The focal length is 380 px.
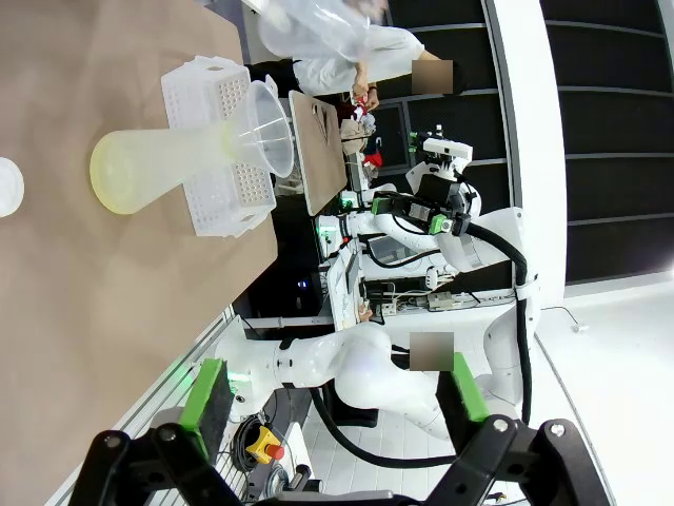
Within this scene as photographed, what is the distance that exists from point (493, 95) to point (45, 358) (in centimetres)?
477.2

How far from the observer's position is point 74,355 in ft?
1.039

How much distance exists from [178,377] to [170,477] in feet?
2.247

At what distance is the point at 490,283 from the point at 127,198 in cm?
477.7

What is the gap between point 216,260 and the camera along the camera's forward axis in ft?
2.113

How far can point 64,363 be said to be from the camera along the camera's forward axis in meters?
0.303

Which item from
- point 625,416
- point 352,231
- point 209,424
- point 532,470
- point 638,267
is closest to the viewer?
point 532,470

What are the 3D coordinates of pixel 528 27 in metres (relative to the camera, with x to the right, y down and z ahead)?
(2.247, -2.714, 3.487)

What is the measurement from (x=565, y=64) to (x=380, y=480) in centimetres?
478.8

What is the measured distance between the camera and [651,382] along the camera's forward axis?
2506 millimetres

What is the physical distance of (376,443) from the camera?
9.460 feet

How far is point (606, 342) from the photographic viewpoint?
326.8cm

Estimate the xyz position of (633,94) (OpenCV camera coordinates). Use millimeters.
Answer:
(3820, -2126, 3491)

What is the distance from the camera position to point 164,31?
0.504 m

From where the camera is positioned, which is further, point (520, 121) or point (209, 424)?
point (520, 121)

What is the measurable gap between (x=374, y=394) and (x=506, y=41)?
4.437m

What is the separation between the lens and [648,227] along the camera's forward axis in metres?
3.955

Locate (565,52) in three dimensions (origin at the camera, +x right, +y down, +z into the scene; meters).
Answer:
(2.765, -2.509, 3.539)

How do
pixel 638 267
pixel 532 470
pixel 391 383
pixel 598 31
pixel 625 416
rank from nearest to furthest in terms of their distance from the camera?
pixel 532 470 < pixel 391 383 < pixel 625 416 < pixel 598 31 < pixel 638 267

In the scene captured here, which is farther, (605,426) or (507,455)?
(605,426)

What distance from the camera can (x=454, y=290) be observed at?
4.739m

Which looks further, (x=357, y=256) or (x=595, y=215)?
(x=595, y=215)

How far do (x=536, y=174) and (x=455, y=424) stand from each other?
459.2cm
